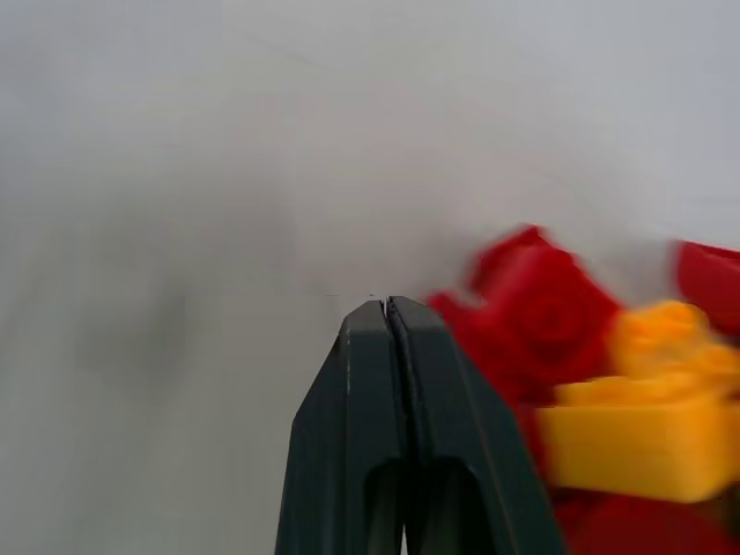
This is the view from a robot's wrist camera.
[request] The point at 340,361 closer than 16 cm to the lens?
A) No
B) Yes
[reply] B)
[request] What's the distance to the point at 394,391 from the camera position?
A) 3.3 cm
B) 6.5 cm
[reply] B)
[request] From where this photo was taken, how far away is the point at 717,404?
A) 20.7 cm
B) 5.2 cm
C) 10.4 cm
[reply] C)
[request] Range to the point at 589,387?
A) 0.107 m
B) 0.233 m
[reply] A)
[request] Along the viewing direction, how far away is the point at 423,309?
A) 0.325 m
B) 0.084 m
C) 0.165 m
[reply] B)
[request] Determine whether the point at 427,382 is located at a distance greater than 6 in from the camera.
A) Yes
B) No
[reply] B)
